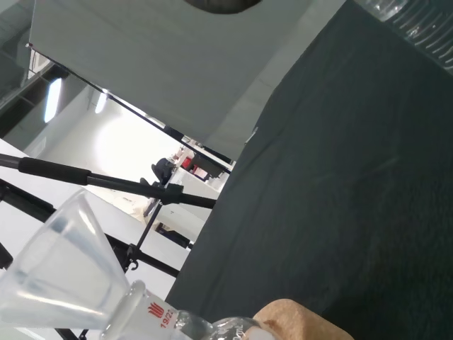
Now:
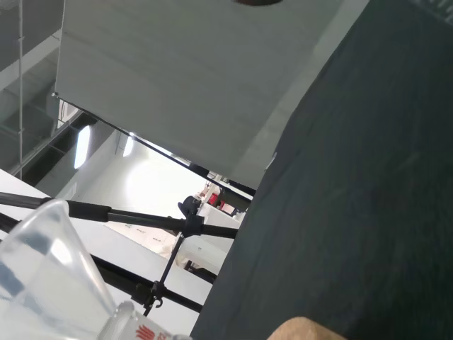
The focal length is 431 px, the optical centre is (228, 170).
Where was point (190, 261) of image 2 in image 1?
[161, 223]
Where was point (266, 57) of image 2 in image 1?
[251, 25]
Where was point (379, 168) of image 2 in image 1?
[360, 164]
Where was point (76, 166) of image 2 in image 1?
[46, 120]
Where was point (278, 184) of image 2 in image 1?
[259, 161]
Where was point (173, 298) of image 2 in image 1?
[147, 261]
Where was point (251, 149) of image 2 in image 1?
[229, 117]
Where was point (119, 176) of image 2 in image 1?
[91, 132]
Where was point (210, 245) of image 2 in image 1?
[184, 210]
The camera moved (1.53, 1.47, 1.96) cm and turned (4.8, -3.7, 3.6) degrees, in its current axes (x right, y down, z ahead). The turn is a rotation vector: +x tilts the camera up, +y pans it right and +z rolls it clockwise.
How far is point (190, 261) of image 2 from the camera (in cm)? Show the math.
Match in image 1: (161, 223)
Lens distortion: small
Corrected for the turn = (161, 223) rotated by (-4.8, 3.7, -3.6) degrees = (193, 263)
Parallax in x = 193 - 190 = 3 px, too small to triangulate
Estimated depth ≈ 247.2 cm
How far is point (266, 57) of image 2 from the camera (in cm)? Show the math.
Match in image 1: (251, 25)
Lens distortion: small
Corrected for the turn = (251, 25) rotated by (-4.8, 3.7, -3.6) degrees = (270, 62)
Parallax in y = 62 - 57 = 5 px, too small to triangulate
Estimated depth ≈ 154.4 cm
